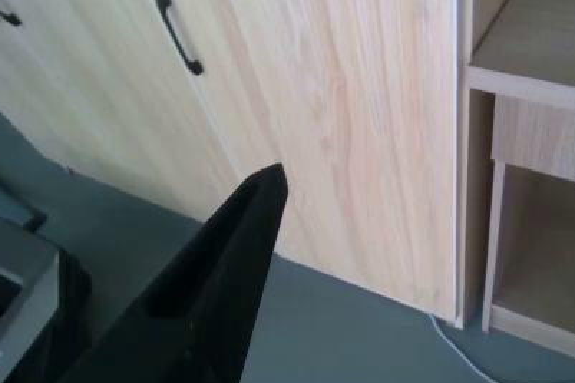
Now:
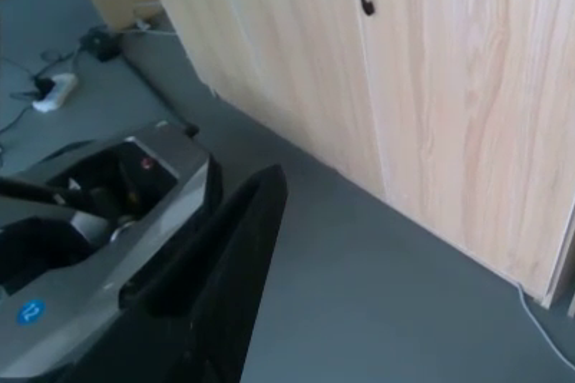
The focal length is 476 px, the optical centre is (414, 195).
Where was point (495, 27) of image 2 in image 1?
[328, 73]
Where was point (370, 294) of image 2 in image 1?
[277, 358]
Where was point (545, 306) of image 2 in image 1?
[459, 327]
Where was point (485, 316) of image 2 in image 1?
[401, 352]
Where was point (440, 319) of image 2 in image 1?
[356, 366]
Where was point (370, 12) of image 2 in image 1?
[198, 71]
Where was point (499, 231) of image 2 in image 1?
[394, 267]
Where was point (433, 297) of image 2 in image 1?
[345, 345]
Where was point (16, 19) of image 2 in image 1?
out of view
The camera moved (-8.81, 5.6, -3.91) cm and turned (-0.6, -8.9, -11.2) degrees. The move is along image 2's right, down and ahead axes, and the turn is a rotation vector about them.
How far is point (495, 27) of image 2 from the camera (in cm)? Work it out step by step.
Same point in image 1: (328, 73)
Lens distortion: small
Corrected for the turn = (328, 73) rotated by (0.6, 8.9, 11.2) degrees = (428, 62)
Disparity in x = 428 - 495 = -67 px
Pixels from centre = 428 - 414 = 14 px
Depth = (focal length · move right - pixels from centre · move ahead) / disparity = (476 · (-8.81) - 14 · (-3.91)) / (-67) = (-4193.56 - (-54.74)) / (-67) = -4138.82 / (-67) = 61.8 cm
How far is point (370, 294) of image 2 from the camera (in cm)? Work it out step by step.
Same point in image 1: (277, 358)
Lens distortion: small
Corrected for the turn = (277, 358) rotated by (0.6, 8.9, 11.2) degrees = (327, 325)
Disparity in x = 327 - 370 = -43 px
Pixels from centre = 327 - 414 = -87 px
Depth = (focal length · move right - pixels from centre · move ahead) / disparity = (476 · (-8.81) - (-87) · (-3.91)) / (-43) = (-4193.56 - 340.17) / (-43) = -4533.73 / (-43) = 105.4 cm
